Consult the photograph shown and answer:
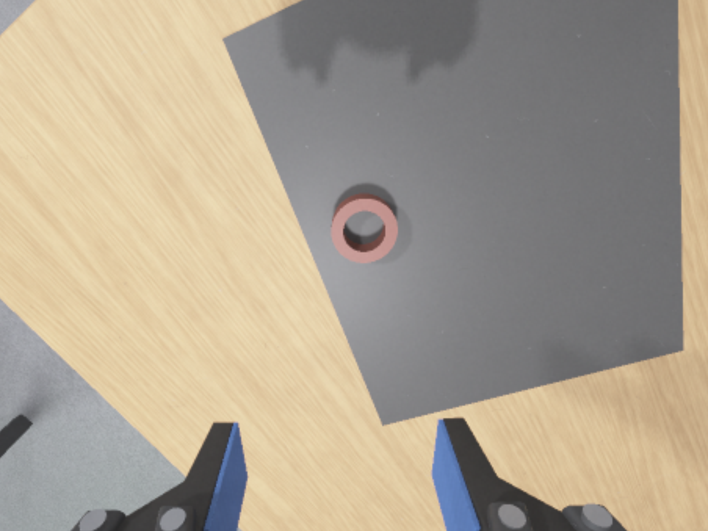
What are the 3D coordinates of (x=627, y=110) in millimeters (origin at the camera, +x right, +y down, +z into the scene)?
(185, -104, 302)

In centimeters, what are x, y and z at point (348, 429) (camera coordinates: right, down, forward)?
(-0.8, 17.1, 40.5)

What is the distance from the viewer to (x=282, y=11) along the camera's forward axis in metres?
0.27

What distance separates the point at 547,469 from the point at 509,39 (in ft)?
1.33

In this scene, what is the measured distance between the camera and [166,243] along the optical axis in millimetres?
327

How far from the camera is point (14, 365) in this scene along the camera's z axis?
4.773 ft

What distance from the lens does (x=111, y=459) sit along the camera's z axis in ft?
5.39

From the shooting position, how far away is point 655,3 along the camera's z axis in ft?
0.92

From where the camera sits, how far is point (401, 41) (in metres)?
0.28

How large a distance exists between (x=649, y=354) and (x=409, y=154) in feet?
0.93

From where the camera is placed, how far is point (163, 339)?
1.182ft

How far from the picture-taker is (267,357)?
1.216 ft

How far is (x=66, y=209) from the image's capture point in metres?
0.31

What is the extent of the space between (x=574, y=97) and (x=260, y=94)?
0.707ft

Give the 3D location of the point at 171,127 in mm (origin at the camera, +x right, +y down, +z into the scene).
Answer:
(-137, -101, 296)

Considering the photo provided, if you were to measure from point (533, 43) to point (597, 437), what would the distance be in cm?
36.7
